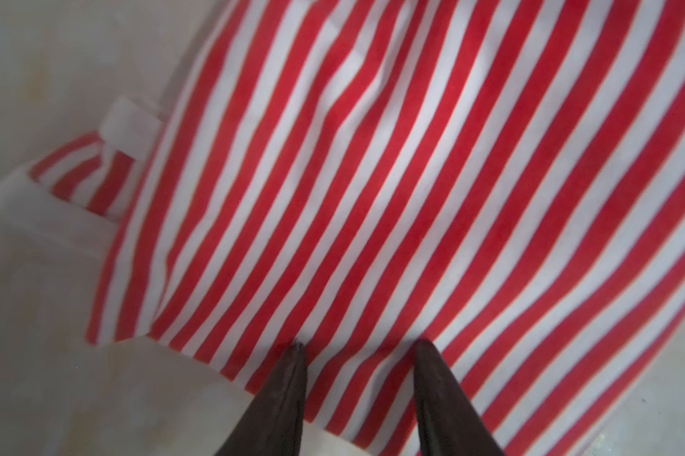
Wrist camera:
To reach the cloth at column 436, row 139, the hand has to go right.
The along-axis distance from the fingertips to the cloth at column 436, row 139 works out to 24 millimetres.
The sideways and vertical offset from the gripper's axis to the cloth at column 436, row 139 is 25 millimetres to the right and 60 millimetres up.
